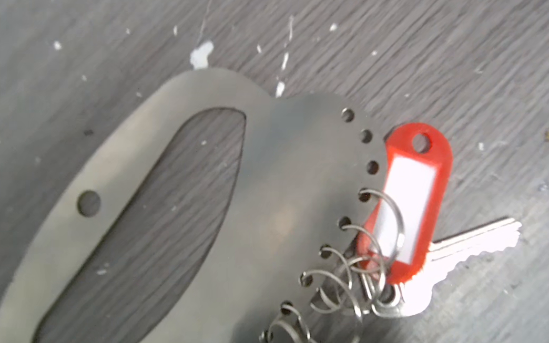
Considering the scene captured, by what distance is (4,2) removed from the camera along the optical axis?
13.4cm

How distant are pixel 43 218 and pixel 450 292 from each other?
0.13 meters

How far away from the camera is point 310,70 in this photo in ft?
0.39

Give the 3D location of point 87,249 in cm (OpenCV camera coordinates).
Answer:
(-5.9, 2.4, 12.2)

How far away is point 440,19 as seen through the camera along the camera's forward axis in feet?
0.37

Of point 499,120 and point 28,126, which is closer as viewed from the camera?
point 499,120

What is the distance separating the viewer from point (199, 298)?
116 millimetres

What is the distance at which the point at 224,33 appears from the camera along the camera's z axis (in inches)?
4.83

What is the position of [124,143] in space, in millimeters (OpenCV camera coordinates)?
(-48, -9, 124)

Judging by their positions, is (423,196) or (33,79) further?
(33,79)

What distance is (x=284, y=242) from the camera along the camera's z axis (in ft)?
0.37

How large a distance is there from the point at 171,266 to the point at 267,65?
0.227 ft

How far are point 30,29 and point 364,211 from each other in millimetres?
127

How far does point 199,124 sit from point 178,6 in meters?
0.04

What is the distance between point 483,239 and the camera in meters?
0.10

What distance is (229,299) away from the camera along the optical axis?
11.5cm

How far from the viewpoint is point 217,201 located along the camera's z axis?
11.8 centimetres

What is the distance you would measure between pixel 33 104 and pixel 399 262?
0.13 metres

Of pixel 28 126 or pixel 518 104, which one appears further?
pixel 28 126

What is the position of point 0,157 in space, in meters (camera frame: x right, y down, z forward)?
(-0.089, -0.004, 0.129)

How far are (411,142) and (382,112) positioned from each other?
1.3 centimetres
